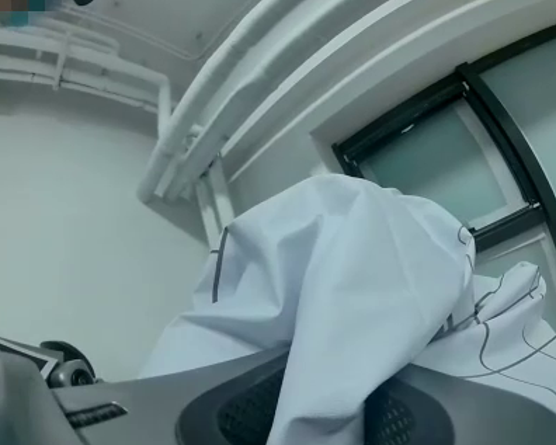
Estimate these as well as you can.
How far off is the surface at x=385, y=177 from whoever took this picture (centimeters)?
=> It's roughly 113 cm from the lens.
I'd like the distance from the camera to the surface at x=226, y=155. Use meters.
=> The camera is 1.40 m from the surface at x=226, y=155.
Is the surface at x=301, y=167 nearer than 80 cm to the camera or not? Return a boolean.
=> False
